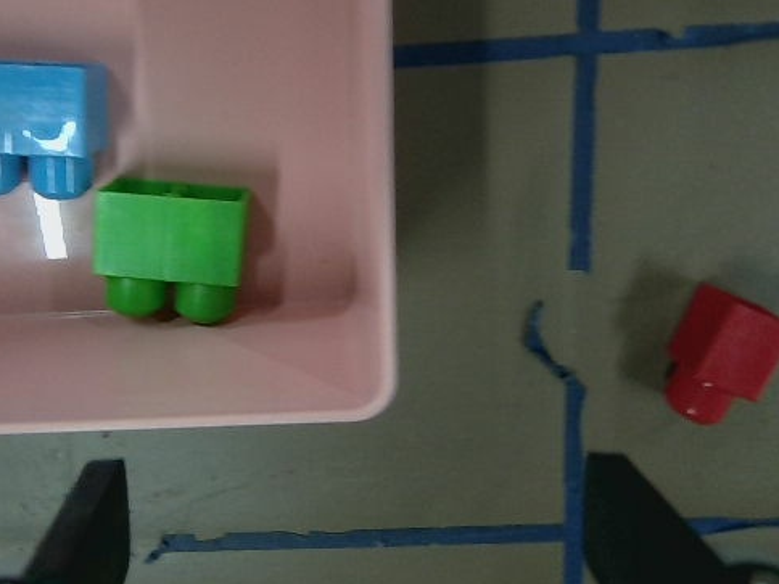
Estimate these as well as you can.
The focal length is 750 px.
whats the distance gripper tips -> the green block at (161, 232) 176 mm
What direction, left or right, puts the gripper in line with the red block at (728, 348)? right
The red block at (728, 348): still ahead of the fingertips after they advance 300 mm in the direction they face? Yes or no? no
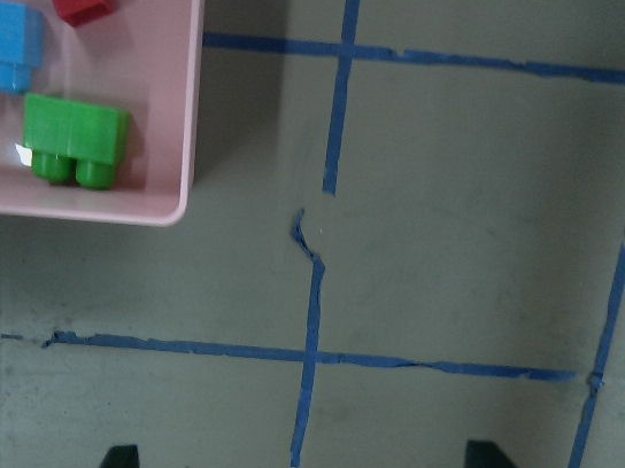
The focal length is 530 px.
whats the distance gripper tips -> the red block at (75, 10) 323 mm
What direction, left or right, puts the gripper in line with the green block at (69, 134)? left
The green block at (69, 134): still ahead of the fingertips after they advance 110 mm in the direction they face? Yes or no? yes
